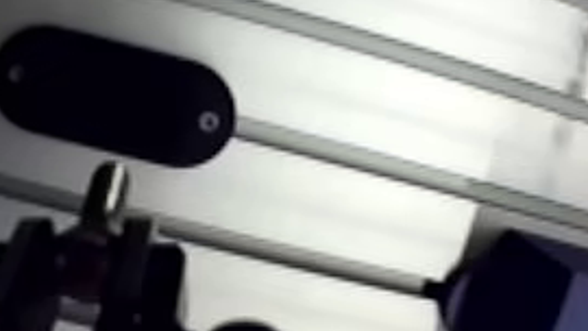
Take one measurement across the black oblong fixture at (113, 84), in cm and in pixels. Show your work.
Physical size ≈ 4.3 cm
Edges: (98, 146), (124, 45)
Size in pixels = √((124 - 98)² + (146 - 45)²) = 104 px
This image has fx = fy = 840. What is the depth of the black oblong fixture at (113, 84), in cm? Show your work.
Depth = focal length · physical size / size in pixels = 840 · 4.3 / 104 = 34.7 cm
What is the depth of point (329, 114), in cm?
35.9
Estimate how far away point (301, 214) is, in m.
0.367
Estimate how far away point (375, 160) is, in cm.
37.2
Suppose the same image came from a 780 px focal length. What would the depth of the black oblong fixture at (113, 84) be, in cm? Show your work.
Depth = focal length · physical size / size in pixels = 780 · 4.3 / 104 = 32.2 cm
